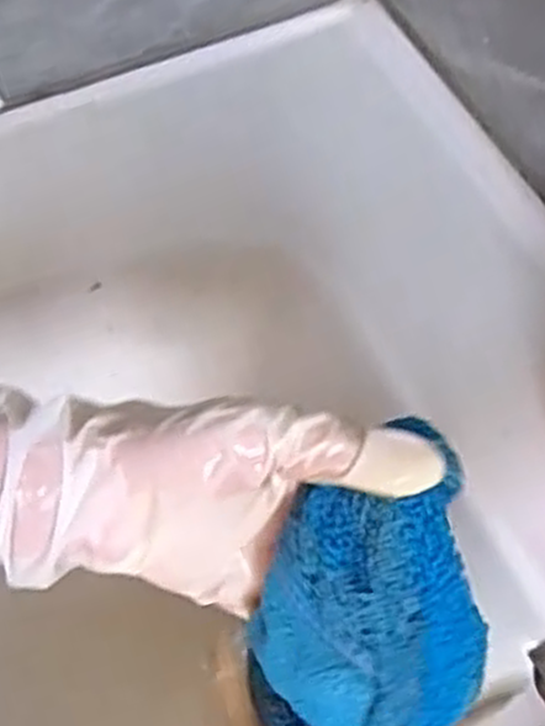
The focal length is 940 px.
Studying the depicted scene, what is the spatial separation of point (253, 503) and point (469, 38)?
1.082ft

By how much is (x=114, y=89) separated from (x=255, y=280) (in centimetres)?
14.8

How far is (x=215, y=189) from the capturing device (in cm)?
52.7

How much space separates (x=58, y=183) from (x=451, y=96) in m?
0.219

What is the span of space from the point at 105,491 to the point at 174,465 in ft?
0.093

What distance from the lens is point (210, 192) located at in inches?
20.70

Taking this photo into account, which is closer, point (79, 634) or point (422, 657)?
point (422, 657)

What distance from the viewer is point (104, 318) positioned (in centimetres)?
51.5

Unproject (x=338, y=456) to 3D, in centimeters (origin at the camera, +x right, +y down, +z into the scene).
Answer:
(2.0, 2.9, 29.3)

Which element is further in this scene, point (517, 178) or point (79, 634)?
point (517, 178)

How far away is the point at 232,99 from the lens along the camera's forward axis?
1.839ft

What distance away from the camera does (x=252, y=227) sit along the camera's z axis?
51.9 centimetres

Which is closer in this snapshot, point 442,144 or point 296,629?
point 296,629

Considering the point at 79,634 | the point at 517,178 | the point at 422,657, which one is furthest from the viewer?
the point at 517,178

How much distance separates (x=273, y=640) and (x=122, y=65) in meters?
0.375

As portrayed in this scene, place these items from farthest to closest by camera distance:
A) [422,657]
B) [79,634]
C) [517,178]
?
[517,178] > [79,634] > [422,657]

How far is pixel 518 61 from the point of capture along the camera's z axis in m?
0.515

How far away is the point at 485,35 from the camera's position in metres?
0.532

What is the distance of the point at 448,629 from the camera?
0.288 metres

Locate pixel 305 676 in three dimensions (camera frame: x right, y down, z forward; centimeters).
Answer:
(1.1, 10.4, 30.5)

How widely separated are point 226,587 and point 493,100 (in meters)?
0.317

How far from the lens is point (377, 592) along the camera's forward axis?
28.6 cm

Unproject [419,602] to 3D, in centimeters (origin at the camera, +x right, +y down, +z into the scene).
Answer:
(4.4, 7.3, 28.5)
